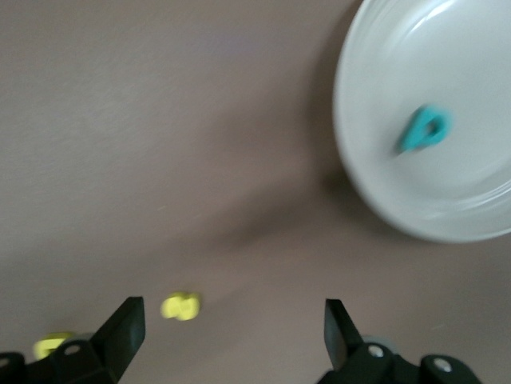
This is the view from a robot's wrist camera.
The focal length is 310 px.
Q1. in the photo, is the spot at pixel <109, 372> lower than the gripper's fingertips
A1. yes

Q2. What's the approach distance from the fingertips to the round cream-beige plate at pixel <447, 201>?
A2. approximately 2.7in

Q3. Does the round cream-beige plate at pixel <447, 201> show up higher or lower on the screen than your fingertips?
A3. higher

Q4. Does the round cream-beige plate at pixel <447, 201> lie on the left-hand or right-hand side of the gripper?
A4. right

